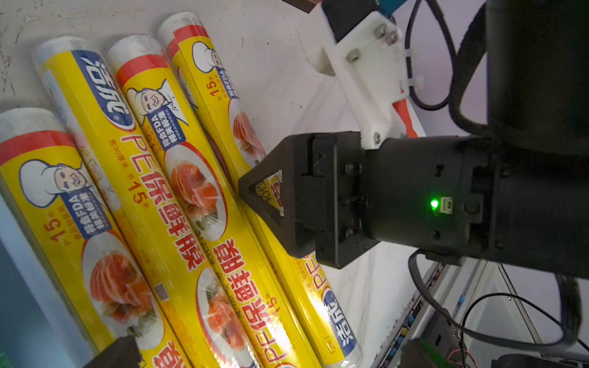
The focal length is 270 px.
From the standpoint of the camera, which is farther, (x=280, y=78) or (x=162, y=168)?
(x=280, y=78)

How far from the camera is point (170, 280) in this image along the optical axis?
0.537 ft

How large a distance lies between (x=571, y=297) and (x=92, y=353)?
0.688ft

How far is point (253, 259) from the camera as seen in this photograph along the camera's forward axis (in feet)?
0.64

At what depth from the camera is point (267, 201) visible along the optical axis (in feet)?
0.68

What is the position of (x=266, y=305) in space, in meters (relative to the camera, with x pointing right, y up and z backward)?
(-0.021, -0.084, -0.194)

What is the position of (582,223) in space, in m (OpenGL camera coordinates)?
(0.108, -0.014, -0.110)

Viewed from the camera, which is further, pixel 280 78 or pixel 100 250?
pixel 280 78

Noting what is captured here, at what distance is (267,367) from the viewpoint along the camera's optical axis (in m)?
0.19

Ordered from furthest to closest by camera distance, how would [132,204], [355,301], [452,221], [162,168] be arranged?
1. [355,301]
2. [162,168]
3. [132,204]
4. [452,221]

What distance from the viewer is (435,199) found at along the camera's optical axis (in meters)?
0.14

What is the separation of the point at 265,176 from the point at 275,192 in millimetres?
29

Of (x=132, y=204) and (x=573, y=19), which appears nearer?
(x=573, y=19)

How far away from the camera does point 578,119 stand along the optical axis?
0.10 m

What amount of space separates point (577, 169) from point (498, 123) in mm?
31

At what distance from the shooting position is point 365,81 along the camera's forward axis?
0.17 m

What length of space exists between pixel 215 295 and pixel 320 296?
83 millimetres

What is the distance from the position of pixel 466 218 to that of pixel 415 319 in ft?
0.88

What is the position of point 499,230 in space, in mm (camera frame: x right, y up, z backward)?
(90, -20, -126)

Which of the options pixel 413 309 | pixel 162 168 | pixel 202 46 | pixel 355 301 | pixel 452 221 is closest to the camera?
pixel 452 221

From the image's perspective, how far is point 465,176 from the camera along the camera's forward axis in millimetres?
134

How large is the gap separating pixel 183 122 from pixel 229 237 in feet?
0.28

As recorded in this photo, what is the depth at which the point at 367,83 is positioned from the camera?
17.4 cm
